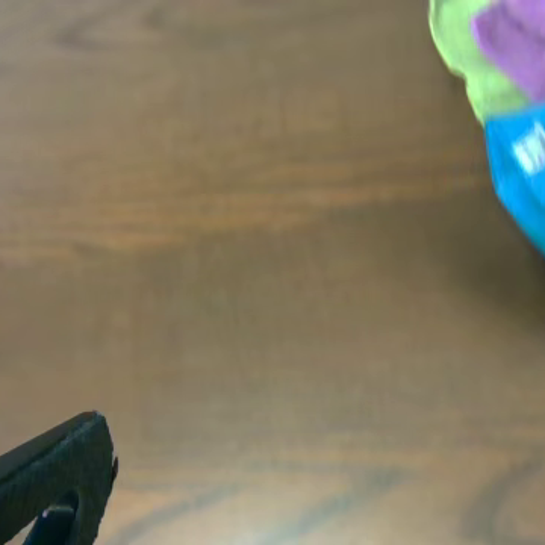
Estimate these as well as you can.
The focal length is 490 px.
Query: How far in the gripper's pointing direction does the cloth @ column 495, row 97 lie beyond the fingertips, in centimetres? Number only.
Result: 30.9
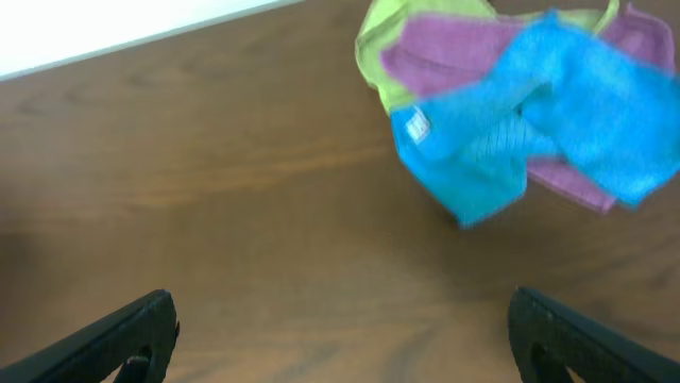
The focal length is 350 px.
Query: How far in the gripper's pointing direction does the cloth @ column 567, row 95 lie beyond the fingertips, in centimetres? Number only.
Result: 28.4
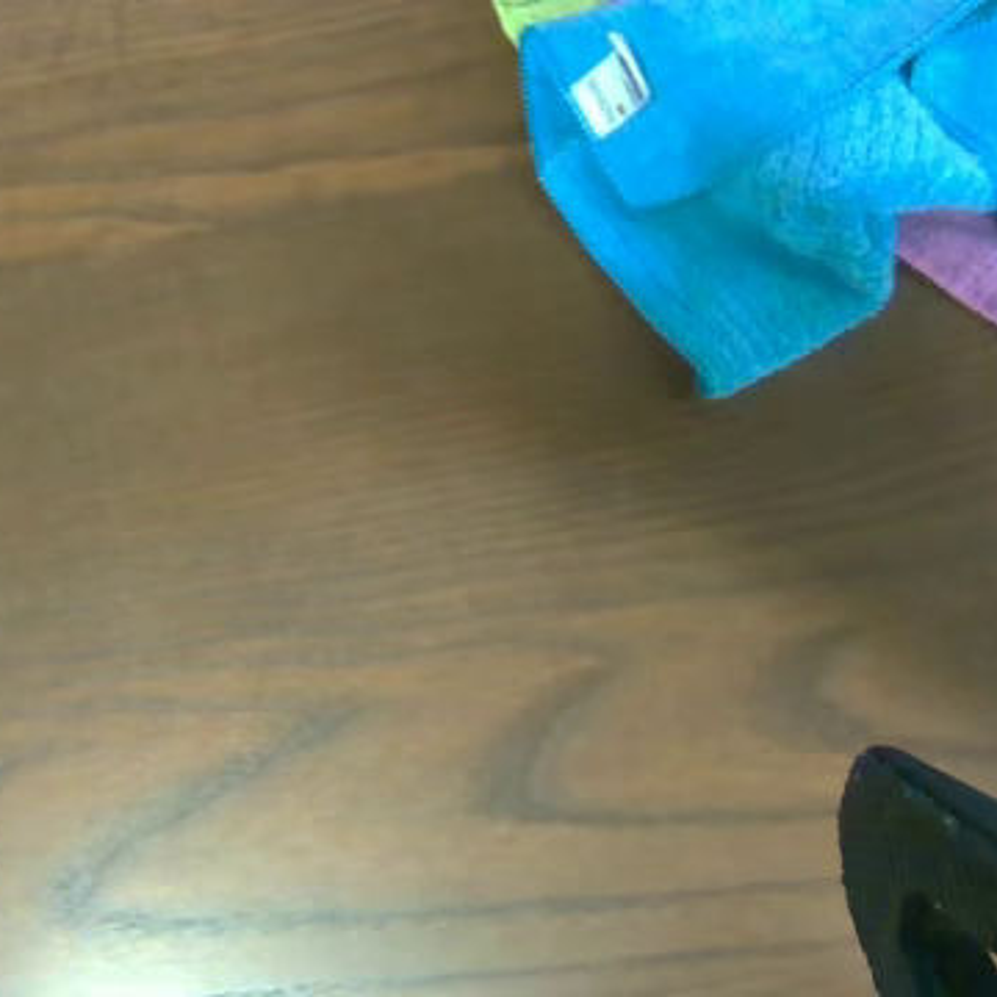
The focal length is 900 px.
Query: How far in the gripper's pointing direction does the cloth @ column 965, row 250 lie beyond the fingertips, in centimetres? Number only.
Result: 24.2
